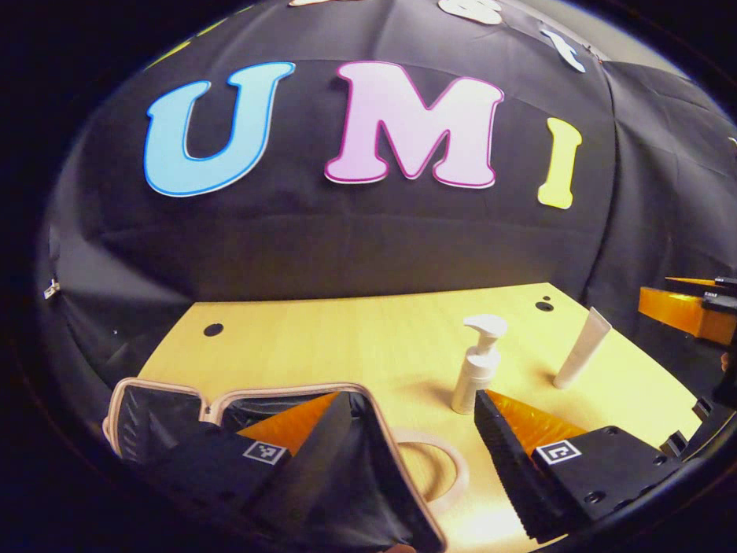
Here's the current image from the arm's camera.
Q1. Depth reading at pixel (323,168)?
A. 159.8 cm
B. 83.4 cm
C. 43.5 cm
A1. C

Q2. Is pixel (293,241) out past 30 cm from the camera?
A. Yes
B. No
A2. A

Q3. Not the pixel distance, the real one: how far is pixel (436,283) from pixel (293,241)?
A. 86.7 cm
B. 36.6 cm
C. 56.4 cm
D. 133.5 cm
A3. B

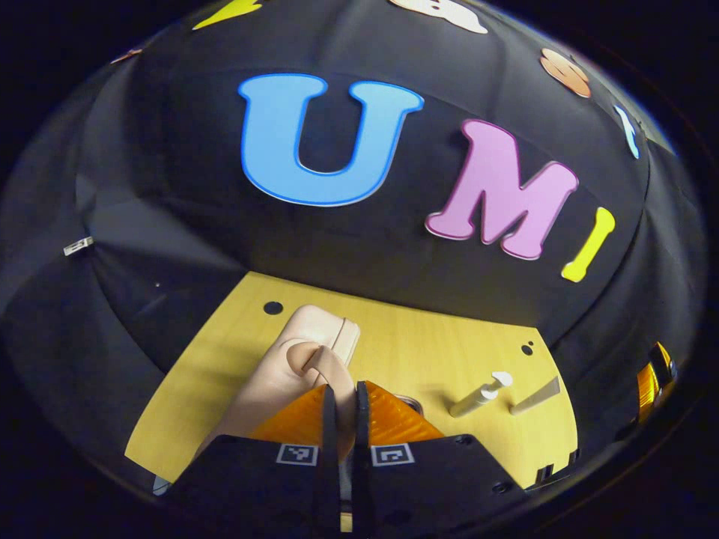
Q4. Depth reading at pixel (508,132)?
A. 34.6 cm
B. 22.1 cm
C. 9.1 cm
D. 14.1 cm
A4. A

Q5. Is pixel (489,224) out past 32 cm from the camera?
A. No
B. Yes
A5. B

Q6. Not the pixel distance, the real one: how far is pixel (233,300) from pixel (334,117)?
A. 30.6 cm
B. 15.7 cm
C. 8.1 cm
D. 59.5 cm
A6. D

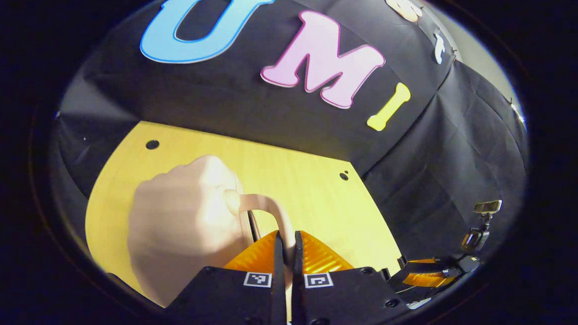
Q7. Depth reading at pixel (351,77)?
A. 44.4 cm
B. 21.3 cm
C. 10.2 cm
A7. A

Q8. Is pixel (186,258) out past 4 cm from the camera?
A. No
B. Yes
A8. B

Q9. Not the pixel distance, the real one: how far is pixel (186,258) from pixel (344,245)?
A. 98.9 cm
B. 52.7 cm
A9. B

